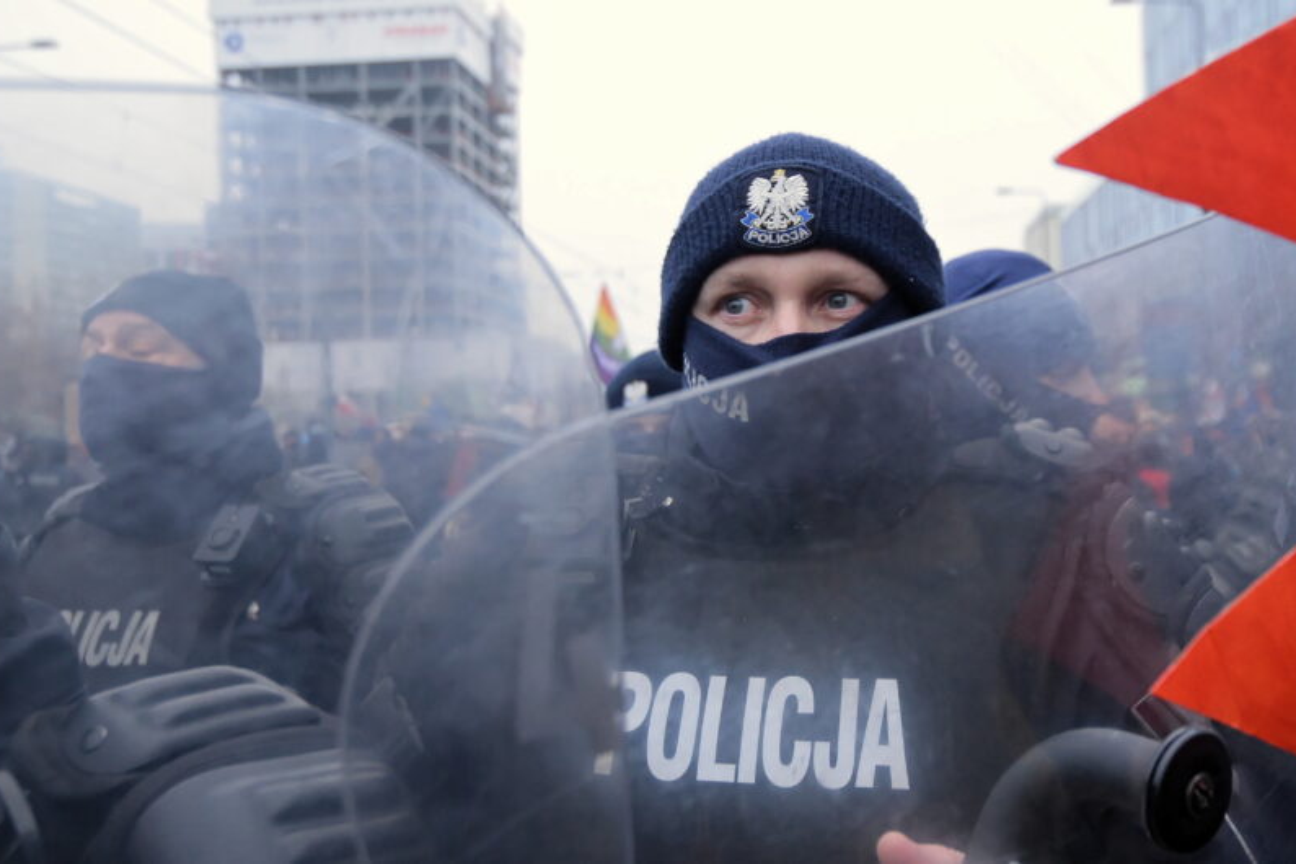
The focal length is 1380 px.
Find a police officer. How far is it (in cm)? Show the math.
Pixel: (202, 504)
Opposite edges: (123, 282), (308, 698)
Apparent size = √((308 − 123)² + (698 − 282)²) = 455 px
Actual size ≈ 56.0 cm
Depth = focal length × actual size / apparent size = 1380 × 56.0 / 455 = 169.8 cm
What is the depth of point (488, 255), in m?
1.83
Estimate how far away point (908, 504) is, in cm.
189.2
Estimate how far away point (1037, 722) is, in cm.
190.7
